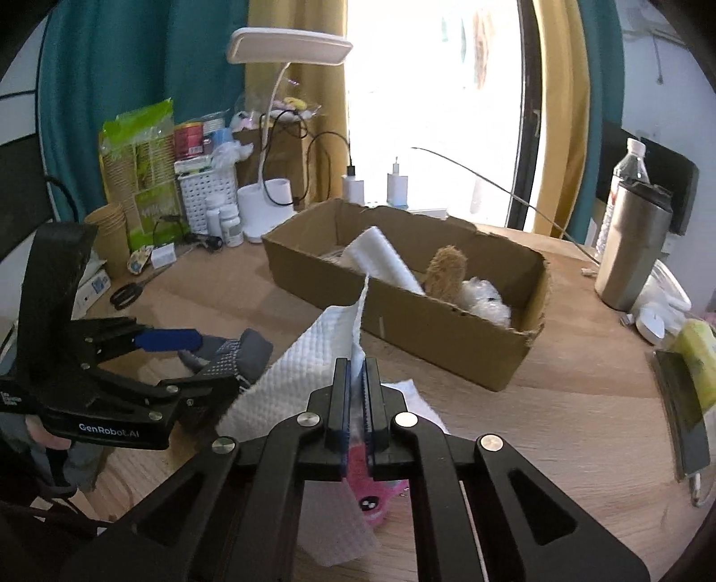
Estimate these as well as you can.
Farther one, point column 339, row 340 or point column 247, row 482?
point column 339, row 340
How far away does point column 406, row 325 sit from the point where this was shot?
20.3 centimeters
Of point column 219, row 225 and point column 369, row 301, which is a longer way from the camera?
point column 219, row 225
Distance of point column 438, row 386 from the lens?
19.6 centimeters
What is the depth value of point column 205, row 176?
37.6 centimeters
